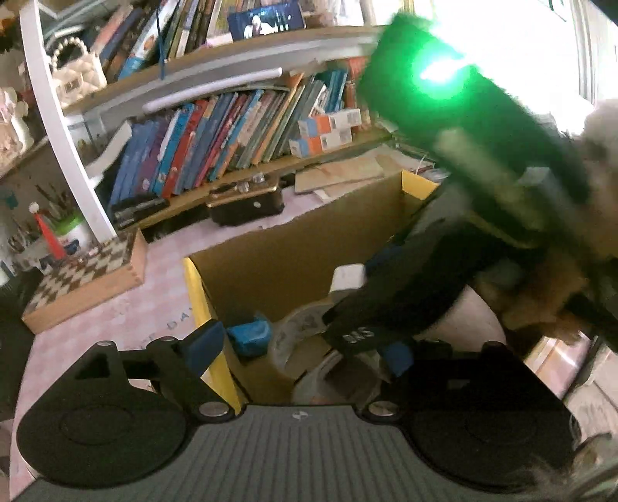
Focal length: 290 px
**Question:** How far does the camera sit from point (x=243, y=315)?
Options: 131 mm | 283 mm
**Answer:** 283 mm

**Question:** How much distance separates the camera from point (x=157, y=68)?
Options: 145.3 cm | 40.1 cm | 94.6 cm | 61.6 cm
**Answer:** 40.1 cm

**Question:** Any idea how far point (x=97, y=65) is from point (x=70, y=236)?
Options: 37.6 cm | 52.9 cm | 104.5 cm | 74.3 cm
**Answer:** 37.6 cm

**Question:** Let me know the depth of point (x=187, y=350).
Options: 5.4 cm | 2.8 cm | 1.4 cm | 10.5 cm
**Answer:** 10.5 cm

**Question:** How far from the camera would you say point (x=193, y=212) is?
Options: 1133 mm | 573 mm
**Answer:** 573 mm

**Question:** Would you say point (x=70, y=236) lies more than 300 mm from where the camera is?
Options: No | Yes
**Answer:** Yes

